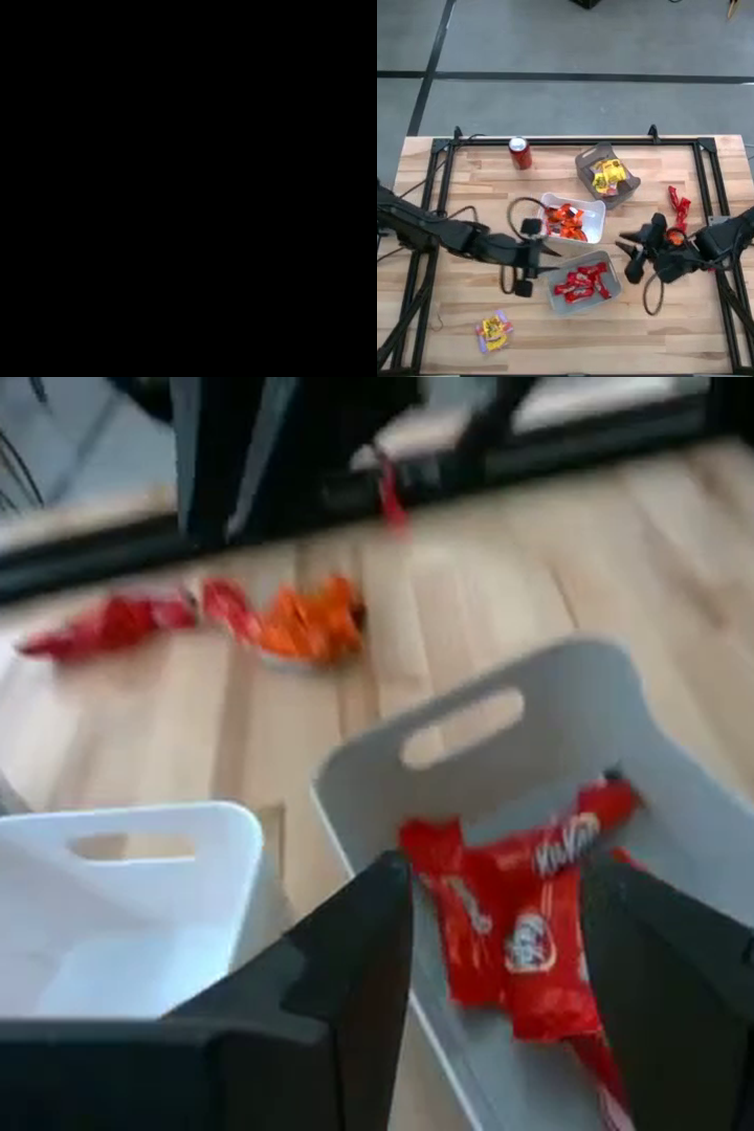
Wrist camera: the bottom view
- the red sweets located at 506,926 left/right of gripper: right
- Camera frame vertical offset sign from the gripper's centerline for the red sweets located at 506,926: down
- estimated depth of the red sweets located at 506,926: 268 mm
